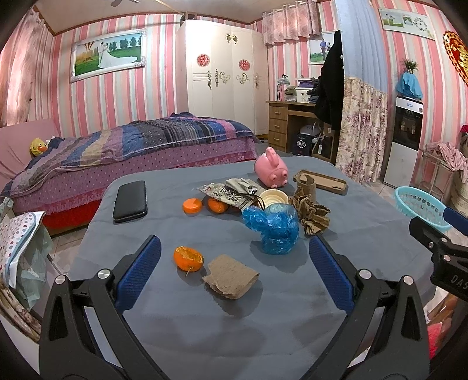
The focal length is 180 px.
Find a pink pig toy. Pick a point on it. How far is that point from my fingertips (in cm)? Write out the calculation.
Where the fingertips would meet: pixel (233, 233), depth ≈ 13.1 cm
Pink pig toy: pixel (271, 172), depth ≈ 41.7 cm
Ahead = object depth - fingertip depth = 41.7 - 13.1 = 28.6 cm
Right of the fingertips ≈ 8.8 cm
Down from the fingertips ≈ -6.6 cm
Distance = √(ahead² + right² + down²) = √(28.6² + 8.8² + (-6.6)²) = 30.6 cm
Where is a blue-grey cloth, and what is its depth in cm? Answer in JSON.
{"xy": [234, 321], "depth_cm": 16.2}
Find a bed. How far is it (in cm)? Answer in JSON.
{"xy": [132, 158], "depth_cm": 100.9}
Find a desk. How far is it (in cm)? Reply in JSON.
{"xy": [288, 123], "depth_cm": 232.4}
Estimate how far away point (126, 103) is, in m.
2.336
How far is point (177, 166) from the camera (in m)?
1.204
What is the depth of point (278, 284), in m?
0.205
